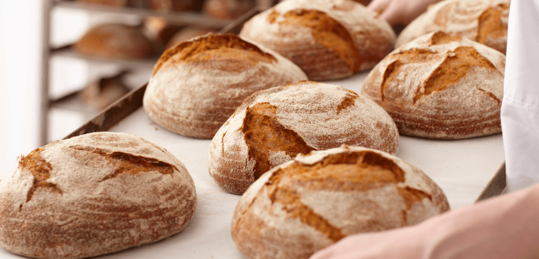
Measure the straight-line distance from the blurred bread in background @ (114,42) to the round loaf of bread @ (294,130).
[A] 1.302 metres [B] 0.719 metres [C] 0.397 metres
A
Estimate the distance between the camera and the blurred bread in background @ (114,42).
[A] 2.209 metres [B] 15.399 metres [C] 4.220 metres [D] 8.061 metres
A
What distance separates the round loaf of bread @ (294,130) from the camera?
[A] 1.013 metres [B] 2.045 metres
A
What distance is the spot at pixel (215,69) from the camera at?
[A] 1.974 metres [B] 3.256 metres [C] 1.197 metres
C
How far into the scene is the spot at pixel (525,169), counting from the camera?
[A] 0.213 metres [B] 0.452 metres [C] 0.959 metres
C
